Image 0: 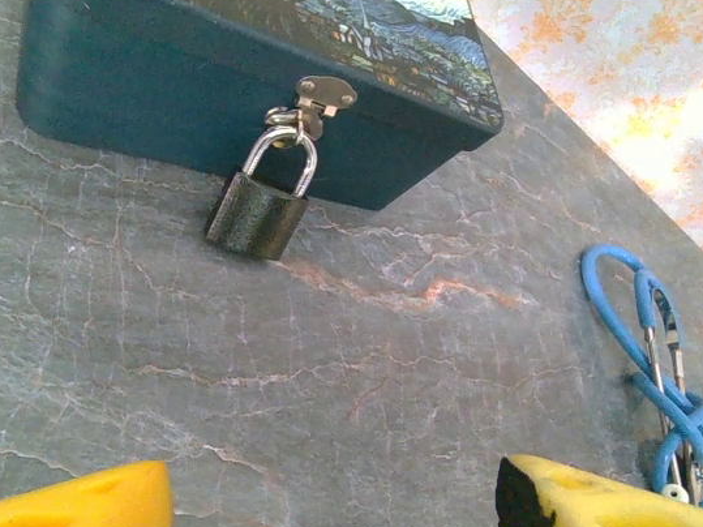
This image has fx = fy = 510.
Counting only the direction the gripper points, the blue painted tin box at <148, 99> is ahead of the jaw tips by 0.106 meters.
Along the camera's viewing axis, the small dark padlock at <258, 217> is 0.190 meters out.
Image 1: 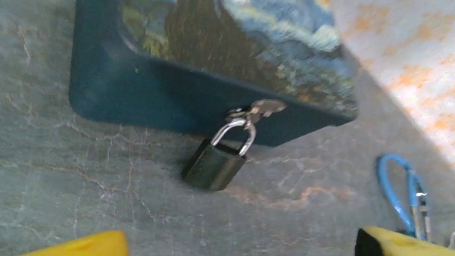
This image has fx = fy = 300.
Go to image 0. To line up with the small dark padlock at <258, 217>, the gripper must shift left.
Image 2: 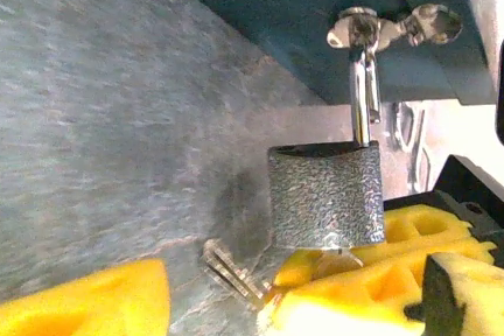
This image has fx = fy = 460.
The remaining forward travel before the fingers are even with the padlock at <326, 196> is 0.031 meters.
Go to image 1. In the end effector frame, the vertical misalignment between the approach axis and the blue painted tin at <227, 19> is 0.059 meters up.
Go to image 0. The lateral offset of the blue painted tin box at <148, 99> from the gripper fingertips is 0.060 meters left.
